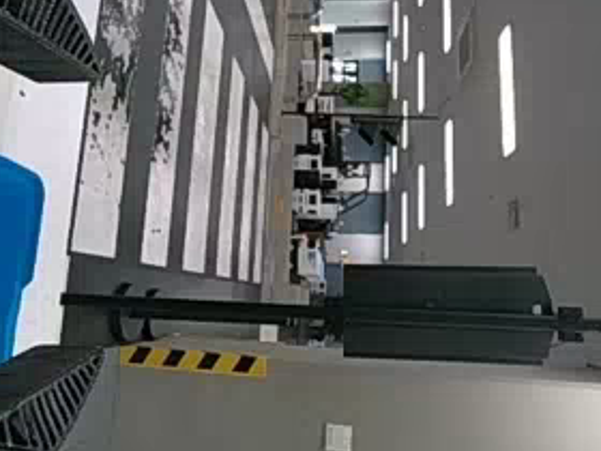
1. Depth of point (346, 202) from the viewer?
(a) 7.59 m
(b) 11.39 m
(a)
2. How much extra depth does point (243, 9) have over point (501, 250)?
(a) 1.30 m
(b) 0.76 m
(b)
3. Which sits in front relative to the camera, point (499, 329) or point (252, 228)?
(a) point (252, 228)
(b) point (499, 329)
(b)
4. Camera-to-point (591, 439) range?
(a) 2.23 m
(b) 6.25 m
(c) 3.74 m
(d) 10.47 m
(a)
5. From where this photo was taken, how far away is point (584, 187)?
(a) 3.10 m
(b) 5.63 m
(a)
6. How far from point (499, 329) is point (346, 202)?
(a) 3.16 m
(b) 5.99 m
(b)
